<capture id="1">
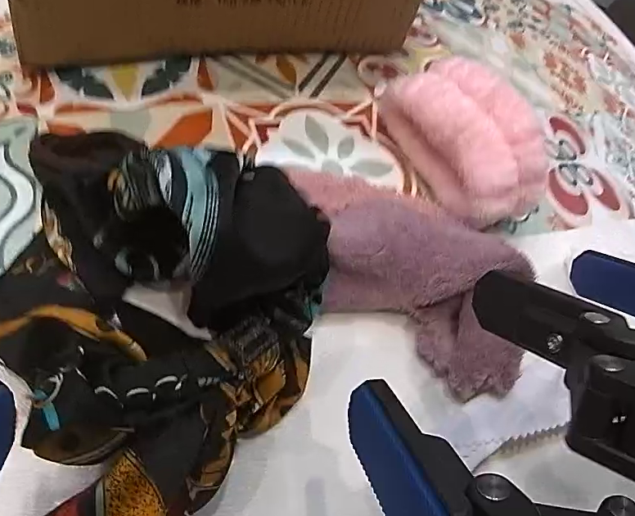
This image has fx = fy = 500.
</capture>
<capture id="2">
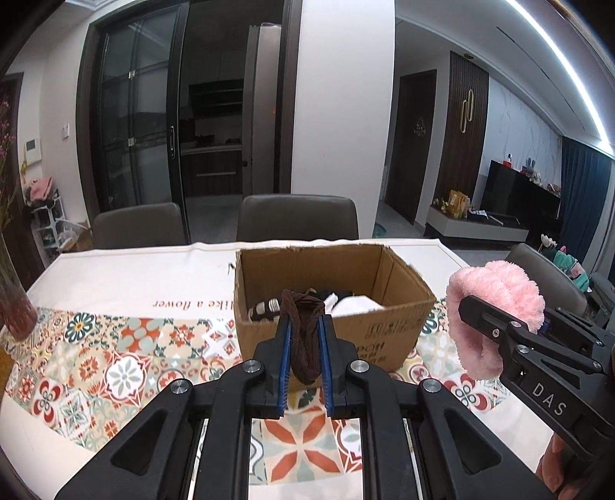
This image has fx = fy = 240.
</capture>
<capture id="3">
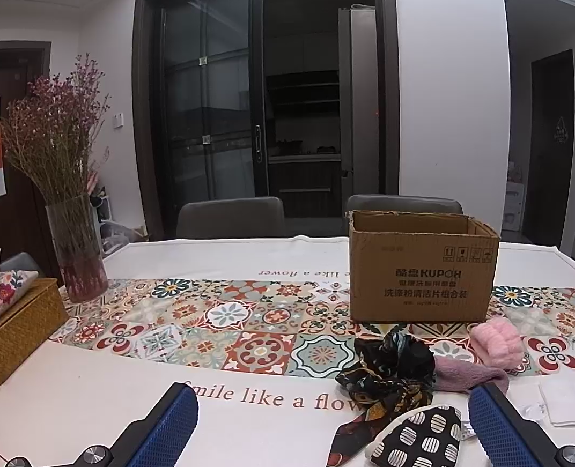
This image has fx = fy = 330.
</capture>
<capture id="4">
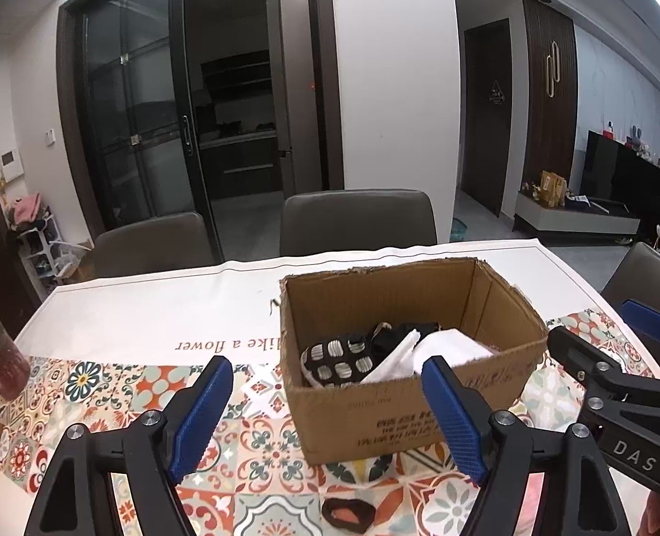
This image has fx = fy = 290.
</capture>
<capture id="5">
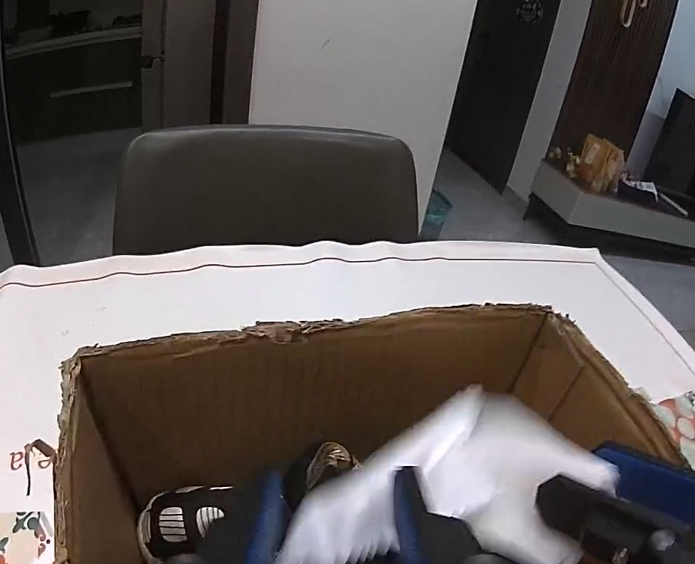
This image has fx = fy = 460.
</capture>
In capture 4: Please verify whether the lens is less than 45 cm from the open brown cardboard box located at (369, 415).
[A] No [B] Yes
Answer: B
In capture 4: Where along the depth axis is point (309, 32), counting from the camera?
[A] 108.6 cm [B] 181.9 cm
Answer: A
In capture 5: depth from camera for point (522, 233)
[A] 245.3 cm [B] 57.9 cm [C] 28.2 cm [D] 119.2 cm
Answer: A
